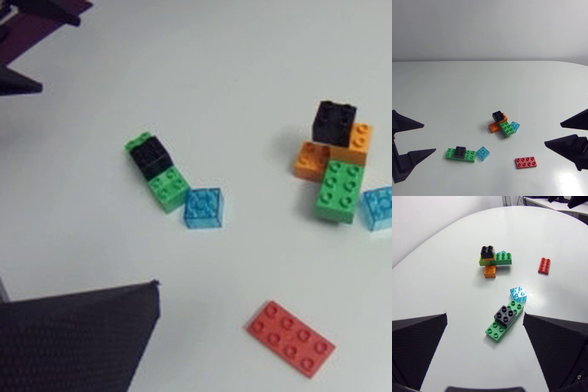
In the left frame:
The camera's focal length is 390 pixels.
Q1. distance camera the flat red brick @ [291, 338]
Reply in plain English.
A1. From the lens, the flat red brick @ [291, 338] is about 11 in away.

Q2. How far do you reckon pixel [310, 38] is from the flat red brick @ [291, 338]? Reply in plain English.
A2. The segment joining pixel [310, 38] and the flat red brick @ [291, 338] has a length of 15 in.

Q3. From where the camera is, is pixel [235, 69] the more distant one compared to pixel [344, 187]?
A3. Yes

Q4. What distance is there between pixel [235, 69] and pixel [52, 317]? Reply in plain English.
A4. distance from pixel [235, 69] to pixel [52, 317] is roughly 18 in

